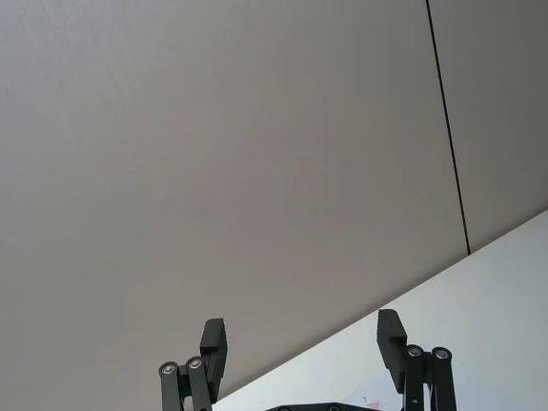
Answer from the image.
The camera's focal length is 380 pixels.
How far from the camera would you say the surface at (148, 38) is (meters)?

0.322 m

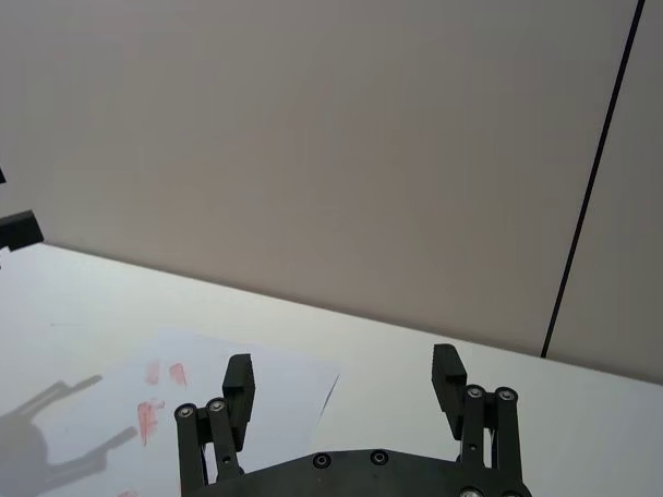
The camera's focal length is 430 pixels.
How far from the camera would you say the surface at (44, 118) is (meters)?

0.523 m

